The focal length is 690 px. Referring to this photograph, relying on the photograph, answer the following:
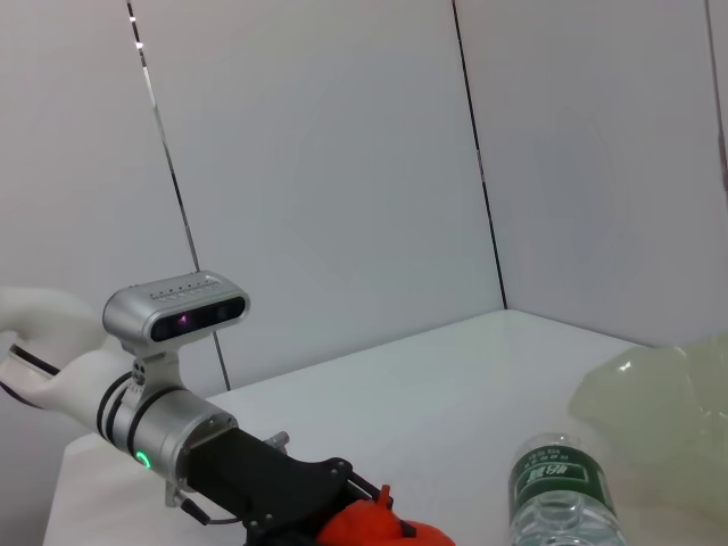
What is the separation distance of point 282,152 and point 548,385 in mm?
422

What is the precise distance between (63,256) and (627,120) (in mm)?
624

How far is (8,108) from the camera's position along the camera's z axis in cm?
75.1

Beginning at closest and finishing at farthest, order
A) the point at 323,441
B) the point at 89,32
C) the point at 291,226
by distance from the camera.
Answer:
the point at 323,441 < the point at 89,32 < the point at 291,226

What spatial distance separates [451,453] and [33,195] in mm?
536

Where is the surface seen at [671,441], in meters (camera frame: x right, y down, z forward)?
(0.214, 0.119, 0.497)

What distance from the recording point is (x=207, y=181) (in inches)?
32.66

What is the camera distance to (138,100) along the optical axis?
79.1 cm

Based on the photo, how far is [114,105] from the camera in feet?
2.57

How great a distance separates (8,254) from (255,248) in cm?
27.2

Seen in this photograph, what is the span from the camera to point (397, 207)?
914 millimetres

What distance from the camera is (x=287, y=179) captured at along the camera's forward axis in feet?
2.82

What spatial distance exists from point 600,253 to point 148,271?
1.713 ft

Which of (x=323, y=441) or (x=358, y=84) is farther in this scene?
(x=358, y=84)

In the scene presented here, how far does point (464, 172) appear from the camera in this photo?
93.9 cm

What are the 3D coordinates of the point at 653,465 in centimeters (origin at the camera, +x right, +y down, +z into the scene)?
(18.0, 12.2, 44.4)

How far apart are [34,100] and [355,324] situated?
1.504 feet

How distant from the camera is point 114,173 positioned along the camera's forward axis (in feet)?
2.60

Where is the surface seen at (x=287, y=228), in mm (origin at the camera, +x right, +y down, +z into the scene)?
(-106, -59, 869)

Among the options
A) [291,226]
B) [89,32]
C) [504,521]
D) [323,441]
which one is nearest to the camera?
[504,521]

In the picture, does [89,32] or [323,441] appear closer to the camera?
[323,441]

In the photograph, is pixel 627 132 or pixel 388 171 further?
pixel 388 171

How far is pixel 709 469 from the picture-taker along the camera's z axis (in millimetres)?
392
